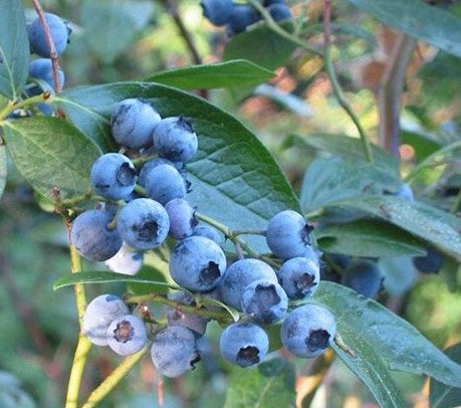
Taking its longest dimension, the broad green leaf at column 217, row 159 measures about 0.072 m.
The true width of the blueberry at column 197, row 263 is 0.014 m.
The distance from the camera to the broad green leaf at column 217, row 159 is 0.401 m.
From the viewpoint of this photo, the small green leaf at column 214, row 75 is 0.418 m away.
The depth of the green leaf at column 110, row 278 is 0.353 m.
